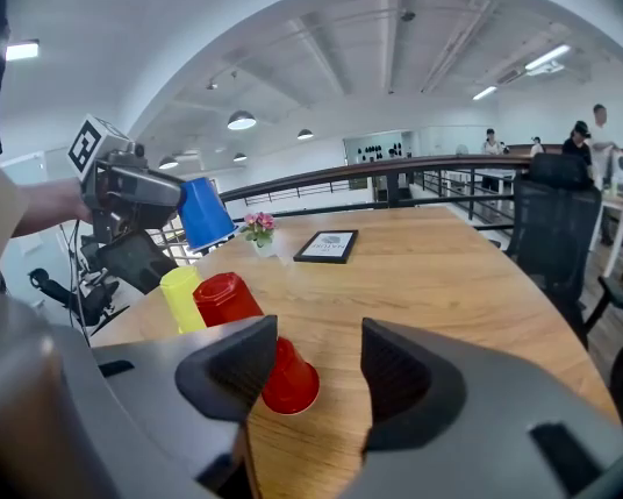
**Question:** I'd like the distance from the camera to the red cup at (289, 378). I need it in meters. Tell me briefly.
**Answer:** Maybe 0.152 m.

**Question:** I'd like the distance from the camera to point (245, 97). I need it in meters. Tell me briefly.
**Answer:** Maybe 3.238 m.

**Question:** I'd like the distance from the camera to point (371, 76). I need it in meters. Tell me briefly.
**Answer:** Maybe 3.136 m.

